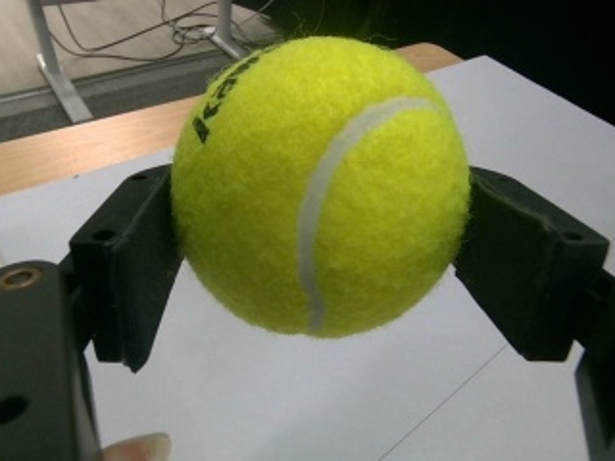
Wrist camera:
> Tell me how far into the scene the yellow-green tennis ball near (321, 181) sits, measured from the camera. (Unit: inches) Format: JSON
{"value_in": 3.1}
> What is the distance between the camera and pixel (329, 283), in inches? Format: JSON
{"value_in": 3.3}
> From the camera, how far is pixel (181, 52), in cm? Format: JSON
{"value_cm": 200.0}
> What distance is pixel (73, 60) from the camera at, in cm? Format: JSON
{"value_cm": 179.0}
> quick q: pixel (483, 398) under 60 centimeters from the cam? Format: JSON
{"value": true}
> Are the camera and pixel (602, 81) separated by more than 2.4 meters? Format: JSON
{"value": false}
